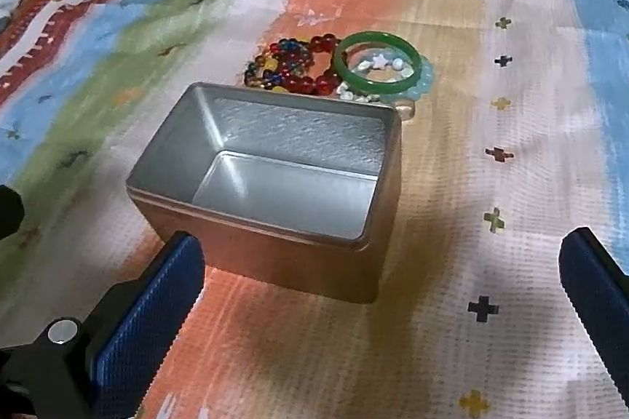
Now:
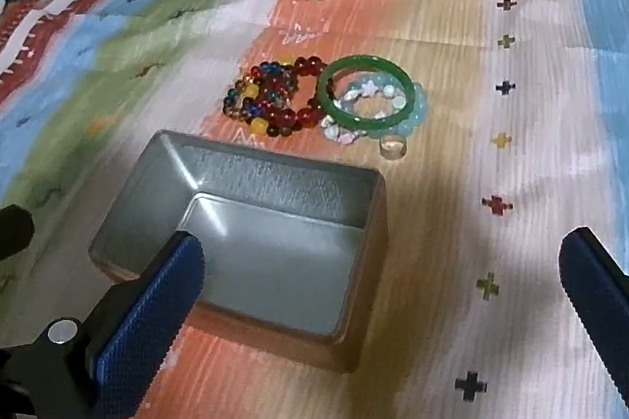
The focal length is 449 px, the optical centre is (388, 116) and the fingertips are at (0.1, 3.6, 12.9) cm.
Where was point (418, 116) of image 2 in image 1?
[426, 84]
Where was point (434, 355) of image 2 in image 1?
[449, 280]
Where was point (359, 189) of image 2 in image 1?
[377, 132]
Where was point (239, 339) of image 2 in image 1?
[261, 277]
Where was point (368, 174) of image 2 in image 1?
[387, 113]
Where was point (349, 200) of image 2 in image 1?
[367, 146]
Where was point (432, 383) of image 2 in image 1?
[447, 305]
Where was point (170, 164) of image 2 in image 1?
[201, 118]
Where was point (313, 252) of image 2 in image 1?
[331, 194]
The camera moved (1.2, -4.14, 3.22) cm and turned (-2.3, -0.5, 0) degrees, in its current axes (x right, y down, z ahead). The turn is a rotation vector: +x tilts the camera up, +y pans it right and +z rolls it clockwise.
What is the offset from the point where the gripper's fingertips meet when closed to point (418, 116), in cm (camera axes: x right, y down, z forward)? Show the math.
Same point in image 1: (426, 84)
Lens distortion: small
Without the rotation = (426, 84) rotated by (2.3, 0.5, 0) degrees = (430, 66)
Shift in y = 66 - 116 = -50 px
Pixels from centre = 66 - 116 = -50 px
Depth = (focal length * move down - pixels from centre * move ahead) / shift = (449 * (-4.14) - (-50) * 3.22) / (-50) = (-1858.86 - (-161)) / (-50) = -1697.86 / (-50) = 34.0 cm
Right of the camera = (x - centre x) * depth / focal length = (418 - 388) * 34.0 / 449 = 2.3 cm
Down from the camera = (y - centre y) * depth / focal length = (116 - 116) * 34.0 / 449 = 0.0 cm
From the fingertips = (right, down, depth) - fingertips = (2.3, 0.0, 34.0) - (0.1, 3.6, 12.9) = (2.2, -3.6, 21.1) cm
Would the fingertips close on that exact spot? no
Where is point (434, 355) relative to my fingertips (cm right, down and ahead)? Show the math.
Same point in image 1: (449, 280)
Lens distortion: too large to triangulate
Estimated depth: about 21.1 cm
Right of the camera: about 2.4 cm
Down from the camera: about 12.5 cm
From the fingertips = (right, down, depth) - fingertips = (2.4, 12.5, 21.1) - (0.1, 3.6, 12.9) = (2.3, 8.9, 8.2) cm
Would the fingertips close on that exact spot? no
